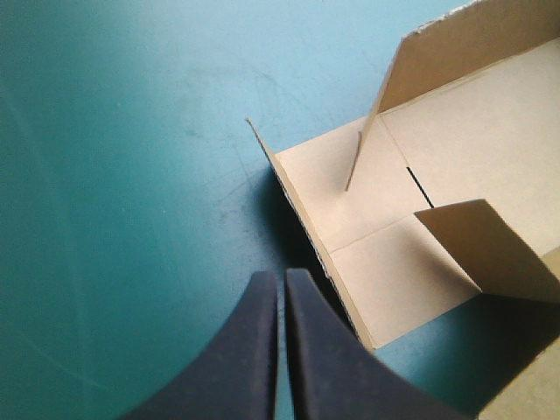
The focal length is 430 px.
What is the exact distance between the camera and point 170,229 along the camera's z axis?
368 mm

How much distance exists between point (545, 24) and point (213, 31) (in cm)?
31.4

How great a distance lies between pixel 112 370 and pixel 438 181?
312mm

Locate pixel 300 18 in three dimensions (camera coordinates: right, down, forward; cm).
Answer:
(2.5, -17.9, 45.8)

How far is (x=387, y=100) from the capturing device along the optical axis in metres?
0.40

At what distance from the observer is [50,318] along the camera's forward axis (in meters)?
0.34

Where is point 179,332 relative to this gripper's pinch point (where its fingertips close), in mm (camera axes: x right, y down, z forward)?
(-77, 82, 220)

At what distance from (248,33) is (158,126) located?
0.449ft

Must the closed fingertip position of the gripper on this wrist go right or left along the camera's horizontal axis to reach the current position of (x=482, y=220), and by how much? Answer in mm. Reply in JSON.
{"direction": "right", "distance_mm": 137}

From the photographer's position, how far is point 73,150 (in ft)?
1.28

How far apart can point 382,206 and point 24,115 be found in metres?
0.34

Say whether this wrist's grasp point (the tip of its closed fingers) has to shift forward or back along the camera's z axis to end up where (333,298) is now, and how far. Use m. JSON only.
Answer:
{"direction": "forward", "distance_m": 0.236}

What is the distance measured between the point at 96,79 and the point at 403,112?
29.5 centimetres

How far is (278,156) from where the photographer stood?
395mm

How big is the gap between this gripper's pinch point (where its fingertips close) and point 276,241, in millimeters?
250

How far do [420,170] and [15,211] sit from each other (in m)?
0.35

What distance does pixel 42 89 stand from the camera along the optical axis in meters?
0.41

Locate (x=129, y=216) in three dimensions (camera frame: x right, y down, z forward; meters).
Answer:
(-0.125, 0.024, 0.371)

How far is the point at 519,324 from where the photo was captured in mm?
357

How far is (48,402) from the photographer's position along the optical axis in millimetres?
319

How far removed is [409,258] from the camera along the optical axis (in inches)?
14.53

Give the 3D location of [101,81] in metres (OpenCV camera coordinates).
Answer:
(-0.168, -0.102, 0.416)
